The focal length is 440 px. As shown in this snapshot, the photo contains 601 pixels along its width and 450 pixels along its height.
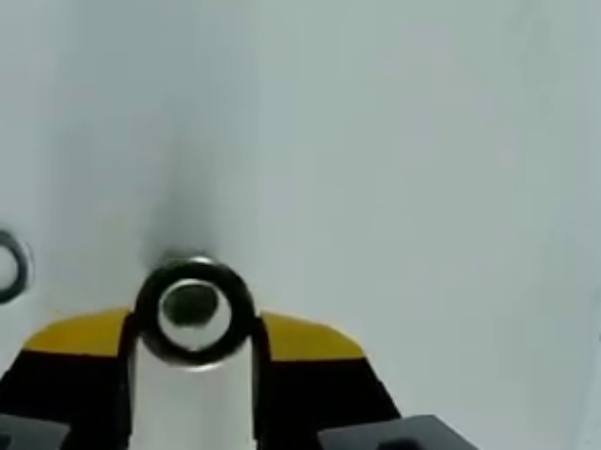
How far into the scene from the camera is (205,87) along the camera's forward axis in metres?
0.198

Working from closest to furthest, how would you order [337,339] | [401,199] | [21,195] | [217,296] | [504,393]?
1. [337,339]
2. [217,296]
3. [21,195]
4. [401,199]
5. [504,393]

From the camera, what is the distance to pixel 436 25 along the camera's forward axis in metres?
0.240

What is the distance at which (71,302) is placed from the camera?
0.179 meters

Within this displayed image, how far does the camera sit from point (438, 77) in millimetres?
238

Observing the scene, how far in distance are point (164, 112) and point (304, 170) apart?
7.3 cm

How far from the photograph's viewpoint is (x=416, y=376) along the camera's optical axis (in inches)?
9.06

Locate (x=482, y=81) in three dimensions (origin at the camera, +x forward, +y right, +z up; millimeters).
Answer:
(249, 118, 80)

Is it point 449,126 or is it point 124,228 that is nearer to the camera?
point 124,228

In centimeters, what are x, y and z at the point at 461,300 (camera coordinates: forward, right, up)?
(23.9, 9.3, -4.6)

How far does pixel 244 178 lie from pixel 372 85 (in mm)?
86

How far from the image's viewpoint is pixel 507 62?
25.7cm

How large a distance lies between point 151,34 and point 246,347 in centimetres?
15.9

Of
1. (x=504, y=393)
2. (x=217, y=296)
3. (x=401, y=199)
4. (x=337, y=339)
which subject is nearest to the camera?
(x=337, y=339)

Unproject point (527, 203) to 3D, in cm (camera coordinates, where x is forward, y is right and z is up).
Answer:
(25.6, 14.7, 0.5)

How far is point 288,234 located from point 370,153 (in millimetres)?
59

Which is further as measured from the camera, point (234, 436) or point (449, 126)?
point (449, 126)

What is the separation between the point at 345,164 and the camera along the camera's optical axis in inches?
8.59

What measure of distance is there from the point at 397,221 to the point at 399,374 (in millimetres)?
82

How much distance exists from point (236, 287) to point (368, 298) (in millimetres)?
103

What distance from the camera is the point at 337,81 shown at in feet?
0.717

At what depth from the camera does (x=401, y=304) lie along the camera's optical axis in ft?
0.744

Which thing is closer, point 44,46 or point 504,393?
point 44,46
